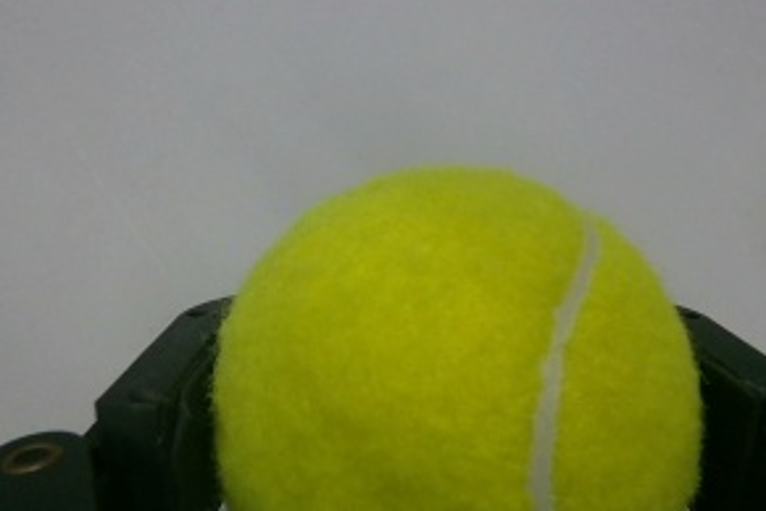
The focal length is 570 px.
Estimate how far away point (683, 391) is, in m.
0.07
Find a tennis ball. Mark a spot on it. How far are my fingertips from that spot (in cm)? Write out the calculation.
Where the fingertips would meet: pixel (434, 333), depth ~ 11.2 cm
Tennis ball: pixel (456, 385), depth ~ 5.5 cm
Ahead = object depth - fingertip depth = 5.5 - 11.2 = -5.7 cm
Right of the fingertips ~ -0.2 cm
Down from the fingertips ~ 0.2 cm
Total distance = sqrt(ahead**2 + right**2 + down**2) = sqrt((-5.7)**2 + (-0.2)**2 + 0.2**2) = 5.7 cm
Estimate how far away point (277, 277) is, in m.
0.07
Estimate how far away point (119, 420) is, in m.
0.07
